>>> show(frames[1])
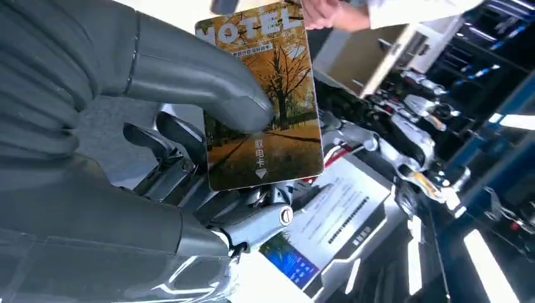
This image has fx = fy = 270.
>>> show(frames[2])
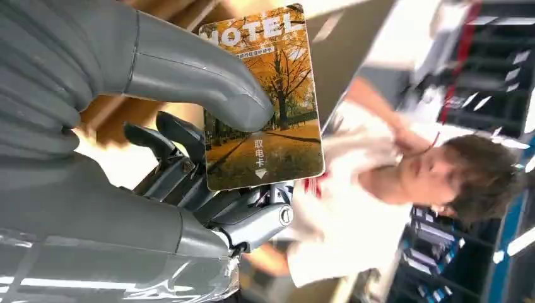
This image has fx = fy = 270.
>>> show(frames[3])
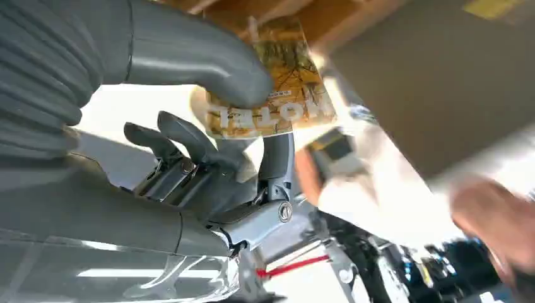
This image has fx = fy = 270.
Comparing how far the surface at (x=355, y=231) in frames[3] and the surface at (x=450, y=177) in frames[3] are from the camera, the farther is the surface at (x=355, y=231) in frames[3].
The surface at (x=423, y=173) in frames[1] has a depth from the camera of 1.91 m.
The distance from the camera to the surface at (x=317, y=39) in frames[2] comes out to 0.48 m.
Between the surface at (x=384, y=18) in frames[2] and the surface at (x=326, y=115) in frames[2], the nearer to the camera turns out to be the surface at (x=326, y=115) in frames[2].
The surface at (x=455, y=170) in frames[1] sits 1.89 m from the camera.
